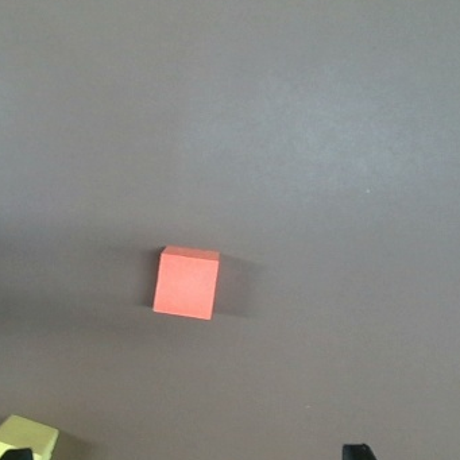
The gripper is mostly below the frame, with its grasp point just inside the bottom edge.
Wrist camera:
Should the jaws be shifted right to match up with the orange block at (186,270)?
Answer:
Nope
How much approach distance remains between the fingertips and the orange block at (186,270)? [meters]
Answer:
~0.369 metres
